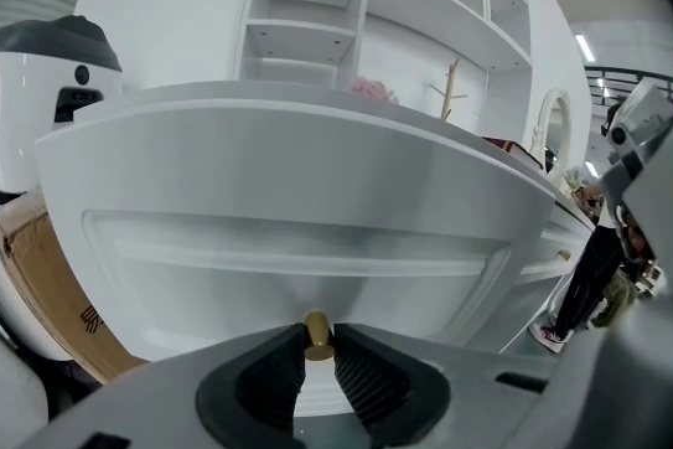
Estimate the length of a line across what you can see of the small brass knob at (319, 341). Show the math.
Physical size ≈ 2.6 cm
Edge pixels: (319, 311), (319, 360)
Size in the image = 360 − 311 = 49 px
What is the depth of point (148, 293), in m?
0.093
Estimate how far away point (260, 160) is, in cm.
7.0
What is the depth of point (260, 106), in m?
0.061
